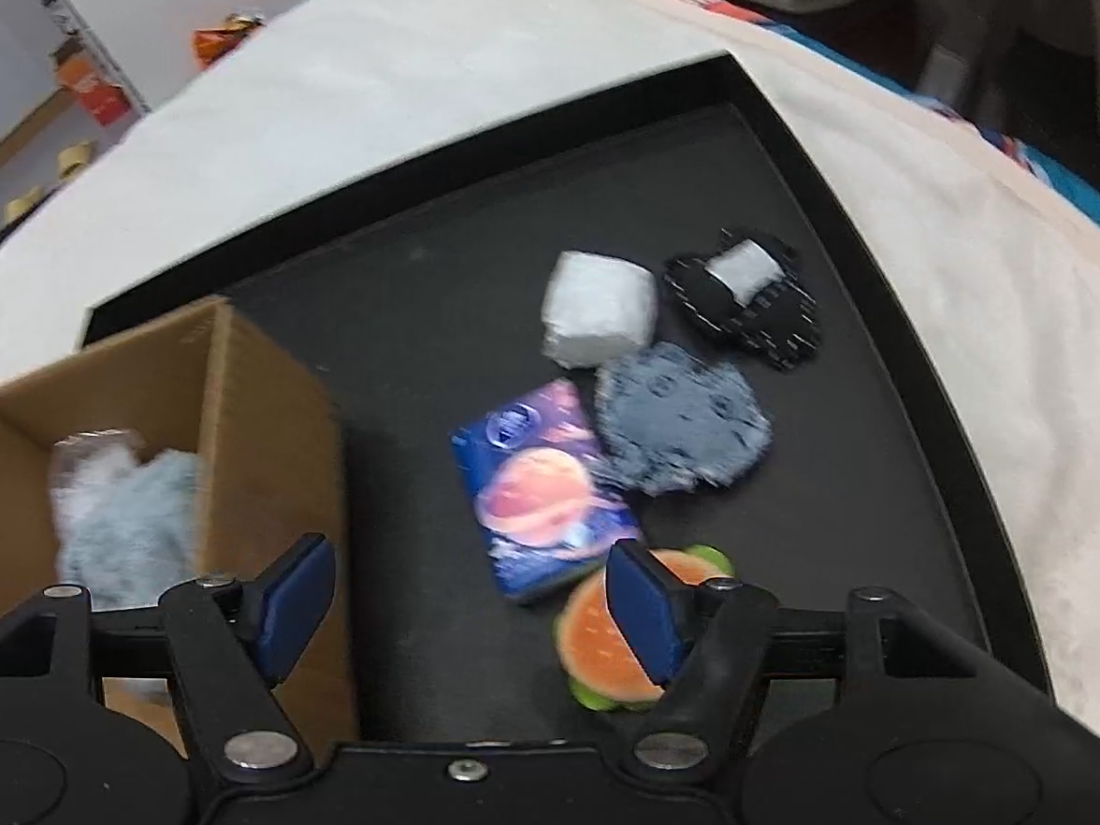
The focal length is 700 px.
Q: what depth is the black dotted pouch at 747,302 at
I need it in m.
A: 0.250
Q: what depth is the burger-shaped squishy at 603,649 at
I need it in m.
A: 0.197
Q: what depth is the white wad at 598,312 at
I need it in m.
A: 0.256
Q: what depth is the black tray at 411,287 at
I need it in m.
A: 0.334
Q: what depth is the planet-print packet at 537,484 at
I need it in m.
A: 0.237
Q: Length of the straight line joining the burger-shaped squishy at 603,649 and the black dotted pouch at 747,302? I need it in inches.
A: 5.5
